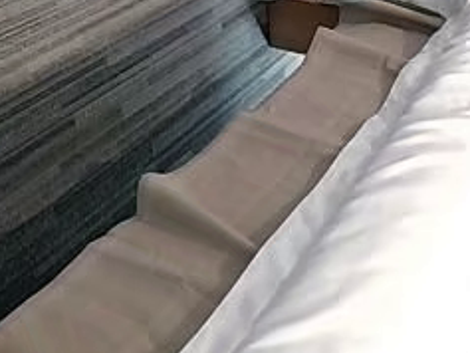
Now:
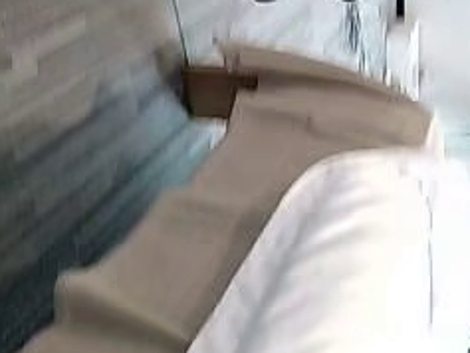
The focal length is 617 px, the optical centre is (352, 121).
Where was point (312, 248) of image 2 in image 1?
[374, 185]
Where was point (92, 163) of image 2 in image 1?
[175, 76]
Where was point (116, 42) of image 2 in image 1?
out of view
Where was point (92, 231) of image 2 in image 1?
[169, 138]
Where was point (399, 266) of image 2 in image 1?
[454, 211]
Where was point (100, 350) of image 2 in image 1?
[174, 245]
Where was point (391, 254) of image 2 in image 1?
[448, 198]
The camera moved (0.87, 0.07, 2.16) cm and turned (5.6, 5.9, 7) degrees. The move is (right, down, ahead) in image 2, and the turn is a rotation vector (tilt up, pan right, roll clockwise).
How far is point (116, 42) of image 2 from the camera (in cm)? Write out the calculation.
Same point in image 1: out of view, so can't triangulate
Depth ~ 105.0 cm
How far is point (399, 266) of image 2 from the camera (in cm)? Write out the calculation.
Same point in image 1: (454, 211)
Lens distortion: small
With the camera's turn undone = (454, 211) rotated by (-5.6, -5.9, -7) degrees = (405, 263)
Parallax in x = 405 - 399 = 6 px, too small to triangulate
Depth ~ 73.5 cm
